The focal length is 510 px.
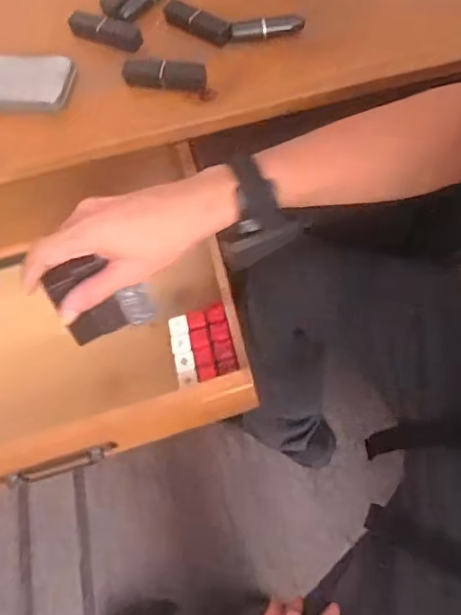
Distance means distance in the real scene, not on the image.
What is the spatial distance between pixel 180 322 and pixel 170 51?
0.30 meters

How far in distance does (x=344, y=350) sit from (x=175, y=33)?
49.3cm

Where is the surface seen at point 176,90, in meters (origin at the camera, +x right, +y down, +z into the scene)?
(-0.053, -0.211, 0.474)

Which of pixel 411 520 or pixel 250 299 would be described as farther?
pixel 250 299

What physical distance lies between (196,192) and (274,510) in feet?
2.92

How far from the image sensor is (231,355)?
23.96 inches

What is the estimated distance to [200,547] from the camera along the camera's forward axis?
3.719 ft

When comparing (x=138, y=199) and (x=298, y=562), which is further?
(x=298, y=562)

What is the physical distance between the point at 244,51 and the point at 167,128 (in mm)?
117

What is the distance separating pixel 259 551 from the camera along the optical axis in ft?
3.67

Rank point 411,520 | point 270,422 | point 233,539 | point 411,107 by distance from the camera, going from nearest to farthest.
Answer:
point 411,107 < point 411,520 < point 270,422 < point 233,539

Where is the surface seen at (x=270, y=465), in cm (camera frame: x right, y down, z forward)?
(9.2, 31.8, 116.6)

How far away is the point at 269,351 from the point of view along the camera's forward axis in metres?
0.79

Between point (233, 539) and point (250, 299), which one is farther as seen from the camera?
point (233, 539)

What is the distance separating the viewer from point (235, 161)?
1.757ft

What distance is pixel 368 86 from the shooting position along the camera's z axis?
46.8 cm

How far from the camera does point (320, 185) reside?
41.9 cm

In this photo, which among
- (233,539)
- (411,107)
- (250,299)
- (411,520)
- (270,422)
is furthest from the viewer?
(233,539)

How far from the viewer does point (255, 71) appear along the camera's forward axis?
0.47 metres

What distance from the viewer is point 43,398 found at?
75.5 centimetres

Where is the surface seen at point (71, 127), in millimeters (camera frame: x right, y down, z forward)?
(-148, -170, 471)

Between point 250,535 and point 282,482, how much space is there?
113 millimetres

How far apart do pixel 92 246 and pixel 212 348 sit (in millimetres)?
242
